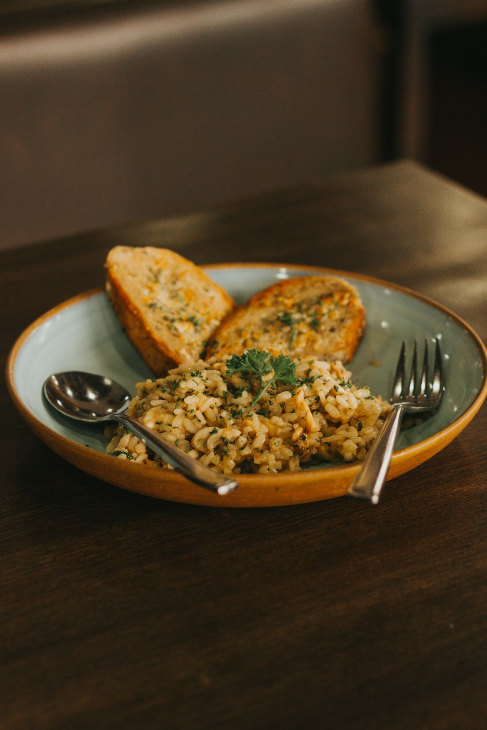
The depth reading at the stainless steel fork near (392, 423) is 604 millimeters.
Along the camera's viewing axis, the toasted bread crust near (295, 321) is 770 millimeters out.
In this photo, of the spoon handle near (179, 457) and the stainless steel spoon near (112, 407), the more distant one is the stainless steel spoon.
